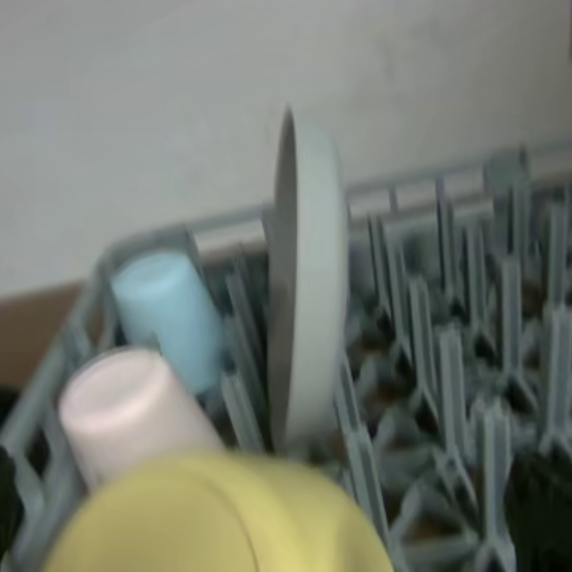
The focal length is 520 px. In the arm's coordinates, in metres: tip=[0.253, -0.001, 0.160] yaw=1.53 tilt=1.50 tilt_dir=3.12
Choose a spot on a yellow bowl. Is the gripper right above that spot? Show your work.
Yellow bowl: pixel (215, 517)
Going straight down, the gripper lands: below the image
Gap right in the image ≈ -0.024 m
Gap up in the image ≈ 0.029 m
Image right, in the arm's axes = (cos(yaw), sin(yaw)) = (cos(1.53), sin(1.53)) = (0.041, 0.999)
Image up, in the arm's axes = (-sin(yaw), cos(yaw)) = (-0.999, 0.041)
Move = gap right × image right + gap up × image up = -0.024 × (0.041, 0.999) + 0.029 × (-0.999, 0.041) = (-0.030, -0.023) m
New position = tip + move = (0.253, -0.001) + (-0.030, -0.023) = (0.223, -0.024) m
Length of the move = √((-0.030)² + (-0.023)²) = 0.038 m
Lined up (within 0.02 m)? 0.038 ≥ 0.02, so no
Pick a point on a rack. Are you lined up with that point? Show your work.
Rack: pixel (548, 366)
Going straight down, the gripper lands: below the image
Gap right in the image ≈ 0.121 m
Gap up in the image ≈ 0.143 m
Image right, in the arm's axes = (cos(yaw), sin(yaw)) = (cos(1.53), sin(1.53)) = (0.041, 0.999)
Image up, in the arm's axes = (-sin(yaw), cos(yaw)) = (-0.999, 0.041)
Move = gap right × image right + gap up × image up = 0.121 × (0.041, 0.999) + 0.143 × (-0.999, 0.041) = (-0.138, 0.127) m
New position = tip + move = (0.253, -0.001) + (-0.138, 0.127) = (0.115, 0.126) m
Length of the move = √((-0.138)² + 0.127²) = 0.188 m
Lined up (within 0.02 m)? 0.188 ≥ 0.02, so no
